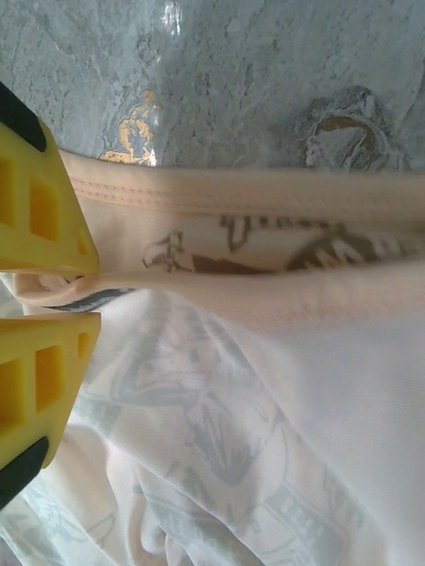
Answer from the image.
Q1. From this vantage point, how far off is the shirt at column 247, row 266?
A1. ~10.4cm

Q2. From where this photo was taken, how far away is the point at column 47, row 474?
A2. ~16.8cm

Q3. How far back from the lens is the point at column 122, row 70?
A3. ~10.2cm

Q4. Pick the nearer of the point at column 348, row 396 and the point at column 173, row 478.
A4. The point at column 348, row 396

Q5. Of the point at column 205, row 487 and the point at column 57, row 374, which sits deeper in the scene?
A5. The point at column 205, row 487

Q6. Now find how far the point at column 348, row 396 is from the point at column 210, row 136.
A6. ~8.6cm

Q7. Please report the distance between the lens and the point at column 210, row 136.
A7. ~9.9cm

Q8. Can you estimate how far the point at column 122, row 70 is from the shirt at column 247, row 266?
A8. ~6.9cm

